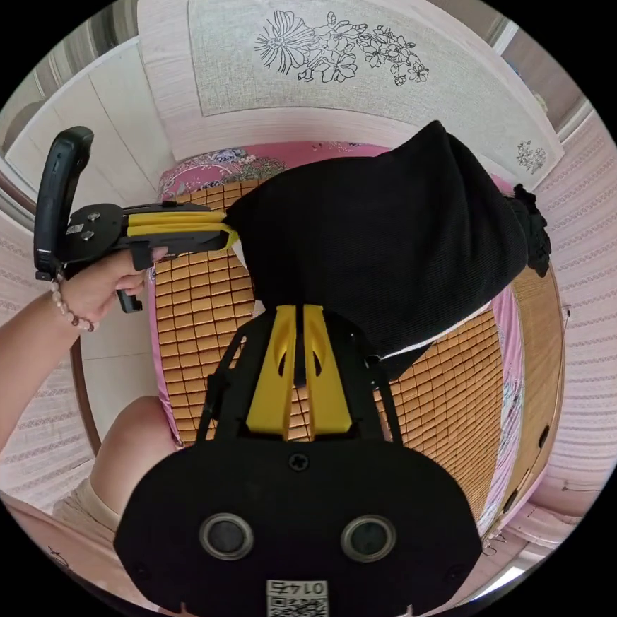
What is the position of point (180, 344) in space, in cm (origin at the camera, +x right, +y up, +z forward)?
(-24.0, -6.9, 32.4)

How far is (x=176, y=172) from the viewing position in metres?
0.38

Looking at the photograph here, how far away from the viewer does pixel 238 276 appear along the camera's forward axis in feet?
1.19

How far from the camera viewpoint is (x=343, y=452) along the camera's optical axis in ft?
0.15

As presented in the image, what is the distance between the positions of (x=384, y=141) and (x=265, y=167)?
0.44 meters

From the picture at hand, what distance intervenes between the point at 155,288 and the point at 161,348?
124 mm

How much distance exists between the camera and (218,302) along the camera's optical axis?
349 millimetres

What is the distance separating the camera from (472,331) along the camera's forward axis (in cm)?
43.9

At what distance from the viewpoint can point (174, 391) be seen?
30.7cm

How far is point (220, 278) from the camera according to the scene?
357 mm

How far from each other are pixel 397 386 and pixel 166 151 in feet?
3.23

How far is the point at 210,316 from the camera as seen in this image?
34.3 cm

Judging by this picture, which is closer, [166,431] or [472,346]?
[166,431]

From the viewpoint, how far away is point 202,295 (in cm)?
34.7

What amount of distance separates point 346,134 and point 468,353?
0.73 metres

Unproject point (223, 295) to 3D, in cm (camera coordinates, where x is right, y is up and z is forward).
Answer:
(-16.0, 2.5, 35.3)

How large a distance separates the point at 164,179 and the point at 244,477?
0.66m

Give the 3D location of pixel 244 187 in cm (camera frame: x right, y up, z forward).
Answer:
(-14.4, 27.6, 39.0)

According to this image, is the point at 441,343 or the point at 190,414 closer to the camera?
the point at 190,414

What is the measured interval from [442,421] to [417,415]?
0.10 m
